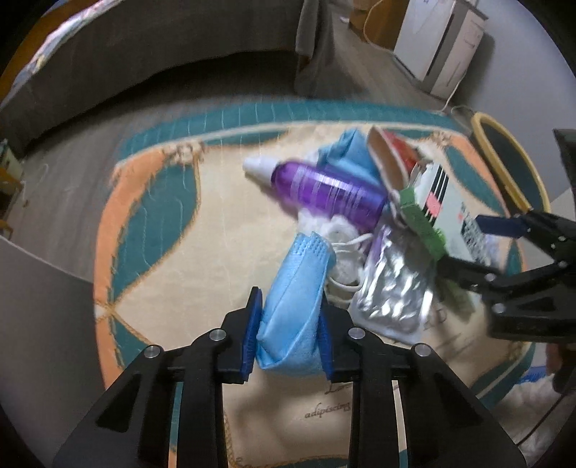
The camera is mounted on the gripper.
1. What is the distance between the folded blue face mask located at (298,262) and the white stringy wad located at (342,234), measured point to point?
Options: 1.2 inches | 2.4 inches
2.4 inches
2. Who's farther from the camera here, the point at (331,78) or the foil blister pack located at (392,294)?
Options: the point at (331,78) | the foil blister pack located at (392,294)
the point at (331,78)
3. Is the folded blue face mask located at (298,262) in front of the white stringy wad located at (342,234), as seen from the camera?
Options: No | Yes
Yes
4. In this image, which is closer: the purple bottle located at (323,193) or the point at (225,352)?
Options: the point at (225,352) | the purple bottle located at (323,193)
the point at (225,352)
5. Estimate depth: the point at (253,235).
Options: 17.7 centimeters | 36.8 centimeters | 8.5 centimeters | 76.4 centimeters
17.7 centimeters
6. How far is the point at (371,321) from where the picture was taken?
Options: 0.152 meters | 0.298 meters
0.152 meters
